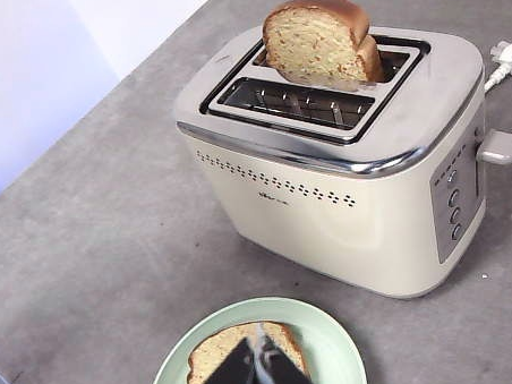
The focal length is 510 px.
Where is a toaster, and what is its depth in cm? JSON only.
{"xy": [357, 180], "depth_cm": 35.1}
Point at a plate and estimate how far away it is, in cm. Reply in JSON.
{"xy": [334, 364], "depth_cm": 45.3}
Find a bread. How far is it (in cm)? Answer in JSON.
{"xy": [317, 41], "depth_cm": 41.5}
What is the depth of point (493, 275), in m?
0.46
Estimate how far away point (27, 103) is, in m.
1.45
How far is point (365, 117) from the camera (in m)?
0.36
